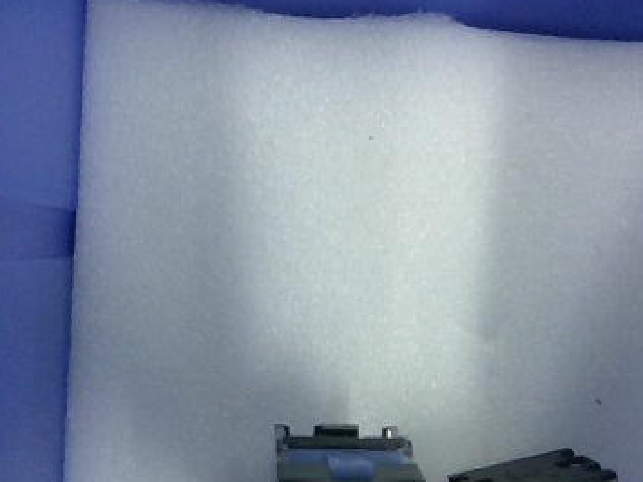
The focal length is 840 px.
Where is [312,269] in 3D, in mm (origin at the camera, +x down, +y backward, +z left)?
(7, -210, 2)

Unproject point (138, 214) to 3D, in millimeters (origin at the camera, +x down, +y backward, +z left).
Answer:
(-6, -207, 45)

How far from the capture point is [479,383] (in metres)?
0.212

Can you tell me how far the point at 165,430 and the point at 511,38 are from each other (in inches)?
5.11

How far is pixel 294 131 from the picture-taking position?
0.687ft

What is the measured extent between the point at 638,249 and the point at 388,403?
2.91 inches

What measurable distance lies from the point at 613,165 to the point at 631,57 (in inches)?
1.07

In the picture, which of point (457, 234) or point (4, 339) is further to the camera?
point (457, 234)

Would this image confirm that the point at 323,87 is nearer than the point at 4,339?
No

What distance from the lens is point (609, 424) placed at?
214mm

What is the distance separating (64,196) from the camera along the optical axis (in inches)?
7.61

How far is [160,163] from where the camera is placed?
20.7 cm

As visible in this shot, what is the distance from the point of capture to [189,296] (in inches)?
8.18

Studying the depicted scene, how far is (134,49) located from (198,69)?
0.016 m

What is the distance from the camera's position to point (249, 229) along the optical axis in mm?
209

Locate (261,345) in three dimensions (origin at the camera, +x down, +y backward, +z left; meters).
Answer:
(0.026, -0.209, 0.015)

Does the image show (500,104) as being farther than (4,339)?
Yes

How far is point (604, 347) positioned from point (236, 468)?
0.321ft

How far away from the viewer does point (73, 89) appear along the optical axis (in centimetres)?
19.8

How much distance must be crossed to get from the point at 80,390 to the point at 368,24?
115 millimetres

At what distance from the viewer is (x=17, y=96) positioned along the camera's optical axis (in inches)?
6.26
